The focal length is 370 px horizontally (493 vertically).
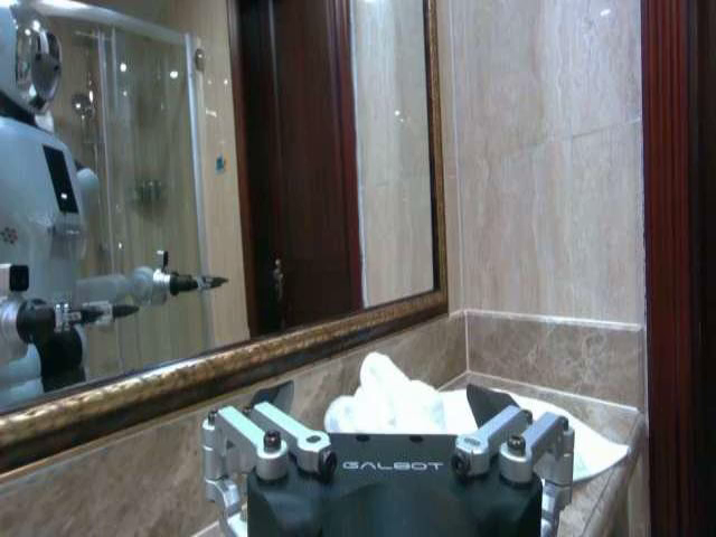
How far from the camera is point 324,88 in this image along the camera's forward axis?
1365mm

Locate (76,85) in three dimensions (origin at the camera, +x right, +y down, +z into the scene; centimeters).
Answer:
(-131.2, -63.8, 167.0)

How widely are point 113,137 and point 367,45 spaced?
4.690ft

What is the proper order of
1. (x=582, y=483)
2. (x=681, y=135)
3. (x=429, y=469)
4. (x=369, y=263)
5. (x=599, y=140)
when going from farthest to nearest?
(x=369, y=263), (x=599, y=140), (x=681, y=135), (x=582, y=483), (x=429, y=469)

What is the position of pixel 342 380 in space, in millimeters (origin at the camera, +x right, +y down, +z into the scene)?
(-34, 146, 647)

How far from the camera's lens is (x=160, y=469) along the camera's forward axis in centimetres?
44.2

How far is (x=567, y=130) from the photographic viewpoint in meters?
0.767

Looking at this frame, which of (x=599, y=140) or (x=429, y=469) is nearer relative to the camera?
(x=429, y=469)

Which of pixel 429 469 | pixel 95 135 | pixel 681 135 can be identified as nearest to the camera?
pixel 429 469

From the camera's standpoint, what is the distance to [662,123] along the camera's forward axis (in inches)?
24.94

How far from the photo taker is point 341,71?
3.949 feet

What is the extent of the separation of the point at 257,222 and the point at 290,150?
0.946 feet

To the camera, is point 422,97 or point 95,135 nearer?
point 422,97

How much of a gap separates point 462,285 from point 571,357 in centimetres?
27.9

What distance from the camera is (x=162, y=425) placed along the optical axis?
445mm

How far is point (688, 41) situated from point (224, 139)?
1696 mm

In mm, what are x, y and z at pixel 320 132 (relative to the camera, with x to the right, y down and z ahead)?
(-160, -398, 1400)

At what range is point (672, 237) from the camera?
635 millimetres

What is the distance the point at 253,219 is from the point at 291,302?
328 mm

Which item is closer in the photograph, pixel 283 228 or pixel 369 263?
pixel 369 263

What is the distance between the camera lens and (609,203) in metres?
0.720

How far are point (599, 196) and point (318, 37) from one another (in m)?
1.061

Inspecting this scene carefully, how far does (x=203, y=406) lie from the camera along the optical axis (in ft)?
1.576
